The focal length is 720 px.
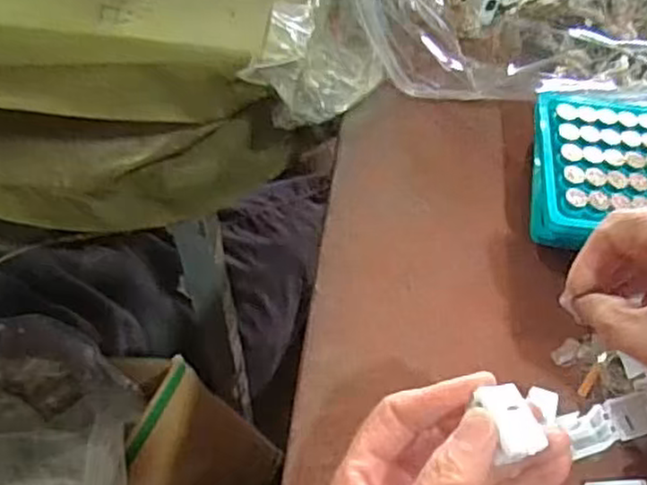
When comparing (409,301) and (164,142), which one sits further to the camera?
(164,142)

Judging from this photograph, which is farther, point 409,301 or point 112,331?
point 112,331

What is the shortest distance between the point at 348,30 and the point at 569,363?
10.56 inches

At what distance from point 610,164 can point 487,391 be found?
0.584 ft

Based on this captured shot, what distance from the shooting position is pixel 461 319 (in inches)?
14.09

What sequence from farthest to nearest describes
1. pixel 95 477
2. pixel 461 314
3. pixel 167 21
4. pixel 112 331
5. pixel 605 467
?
1. pixel 112 331
2. pixel 95 477
3. pixel 167 21
4. pixel 461 314
5. pixel 605 467

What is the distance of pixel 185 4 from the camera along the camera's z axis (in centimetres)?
43.9

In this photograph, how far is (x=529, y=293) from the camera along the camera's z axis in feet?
1.20

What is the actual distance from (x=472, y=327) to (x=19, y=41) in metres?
0.30

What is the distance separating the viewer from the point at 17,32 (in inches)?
16.78

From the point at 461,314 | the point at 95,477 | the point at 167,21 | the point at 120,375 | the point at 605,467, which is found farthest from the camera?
the point at 120,375

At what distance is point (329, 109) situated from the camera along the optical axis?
443mm

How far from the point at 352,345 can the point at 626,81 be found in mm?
249

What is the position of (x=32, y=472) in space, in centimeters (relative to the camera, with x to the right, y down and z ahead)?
(-19.4, 15.6, 49.6)

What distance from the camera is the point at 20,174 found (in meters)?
0.55

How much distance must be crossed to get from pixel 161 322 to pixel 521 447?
643 millimetres

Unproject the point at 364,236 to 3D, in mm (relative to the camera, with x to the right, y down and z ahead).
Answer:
(23, -3, 391)

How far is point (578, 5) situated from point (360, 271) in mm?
250

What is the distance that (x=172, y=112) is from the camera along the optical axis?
0.44m

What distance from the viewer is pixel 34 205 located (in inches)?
22.63

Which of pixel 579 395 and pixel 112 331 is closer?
pixel 579 395

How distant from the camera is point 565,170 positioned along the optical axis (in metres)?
0.37

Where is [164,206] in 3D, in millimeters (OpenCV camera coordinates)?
(-116, -26, 545)
